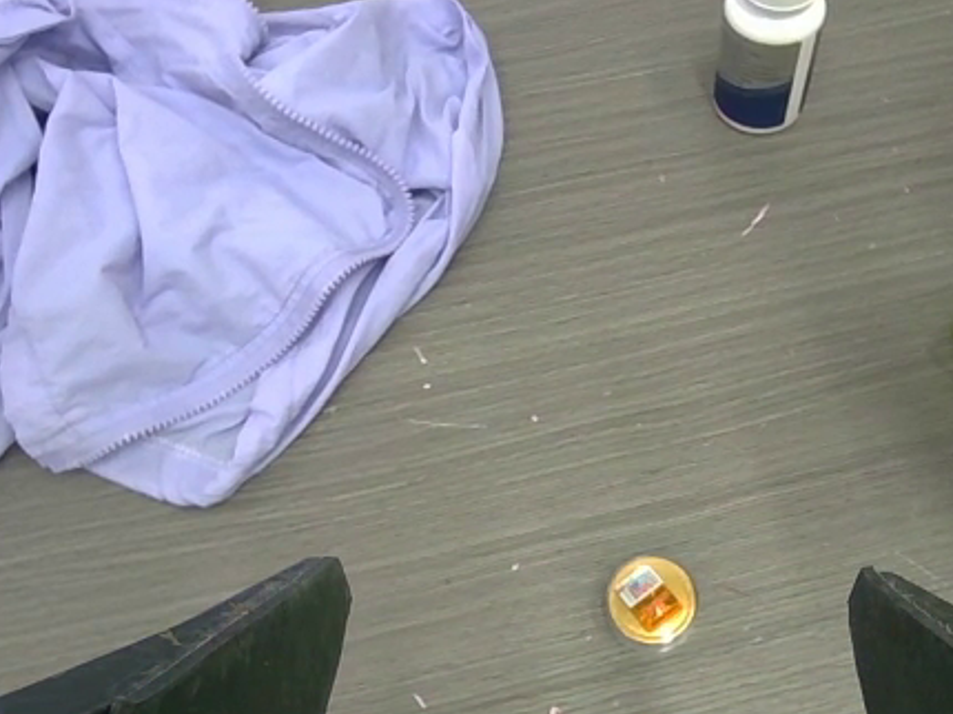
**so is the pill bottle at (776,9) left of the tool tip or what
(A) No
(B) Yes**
A

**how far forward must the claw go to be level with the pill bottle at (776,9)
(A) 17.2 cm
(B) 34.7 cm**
B

